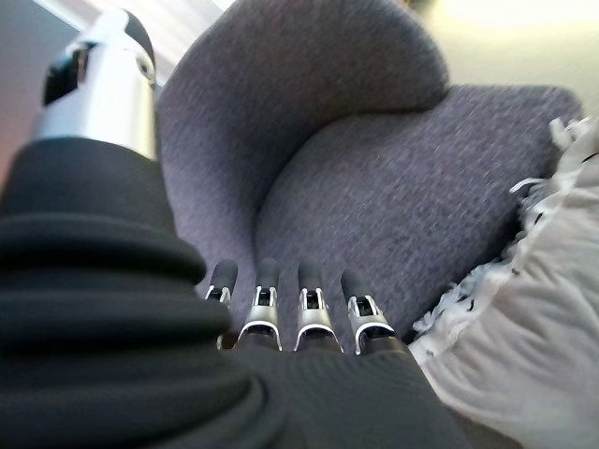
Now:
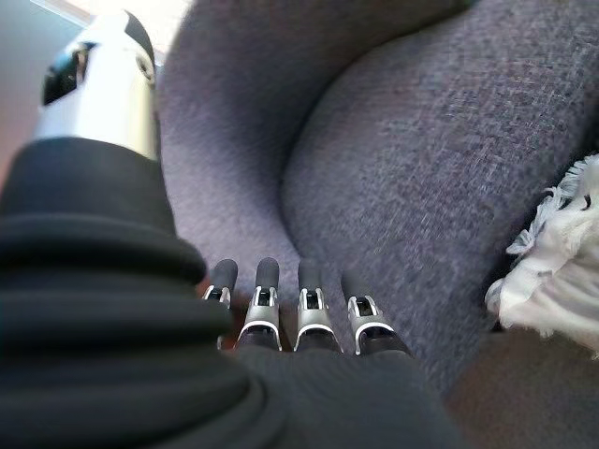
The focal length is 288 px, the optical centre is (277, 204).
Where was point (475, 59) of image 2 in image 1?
[418, 159]
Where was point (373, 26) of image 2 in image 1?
[353, 99]
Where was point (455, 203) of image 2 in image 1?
[380, 276]
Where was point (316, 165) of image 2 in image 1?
[289, 205]
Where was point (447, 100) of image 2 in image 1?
[392, 187]
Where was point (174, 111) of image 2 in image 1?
[169, 132]
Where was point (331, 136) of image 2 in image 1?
[305, 182]
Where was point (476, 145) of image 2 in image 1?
[403, 232]
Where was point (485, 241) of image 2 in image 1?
[396, 312]
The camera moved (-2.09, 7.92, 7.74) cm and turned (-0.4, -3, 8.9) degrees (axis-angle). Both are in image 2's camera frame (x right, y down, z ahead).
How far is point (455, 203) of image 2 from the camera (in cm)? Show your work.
In image 1: (380, 276)
Lens distortion: small
With the camera's turn undone = (380, 276) rotated by (0.4, 3, -8.9) degrees = (407, 257)
Parallax in y = 257 - 203 = 54 px
Pixels from centre = 257 - 204 = 53 px
Depth = (focal length * move down - pixels from centre * move ahead) / parallax = (288 * 7.92 - 53 * 7.74) / 54 = (2280.96 - 410.22) / 54 = 1870.74 / 54 = 34.6 cm
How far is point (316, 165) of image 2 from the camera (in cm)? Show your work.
In image 1: (289, 205)
Lens distortion: small
With the camera's turn undone = (289, 205) rotated by (0.4, 3, -8.9) degrees = (304, 200)
Parallax in y = 200 - 165 = 35 px
Pixels from centre = 200 - 204 = -4 px
Depth = (focal length * move down - pixels from centre * move ahead) / parallax = (288 * 7.92 - (-4) * 7.74) / 35 = (2280.96 - (-30.96)) / 35 = 2311.92 / 35 = 66.1 cm
